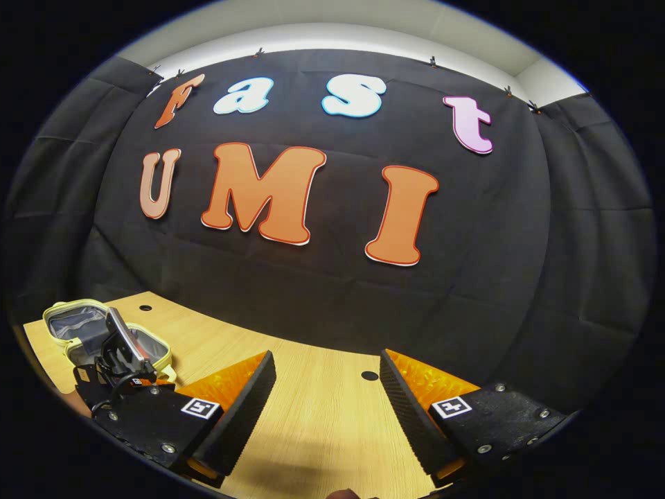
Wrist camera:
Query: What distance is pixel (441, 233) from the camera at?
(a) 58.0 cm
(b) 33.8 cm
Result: a
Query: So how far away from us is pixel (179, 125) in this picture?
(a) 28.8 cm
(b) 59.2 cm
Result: b
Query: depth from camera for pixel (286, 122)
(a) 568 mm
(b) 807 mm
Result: a
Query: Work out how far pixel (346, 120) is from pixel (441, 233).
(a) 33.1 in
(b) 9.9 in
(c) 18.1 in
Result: c
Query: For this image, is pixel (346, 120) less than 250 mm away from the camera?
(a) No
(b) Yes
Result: a
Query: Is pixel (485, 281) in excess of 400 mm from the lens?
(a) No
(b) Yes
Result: b
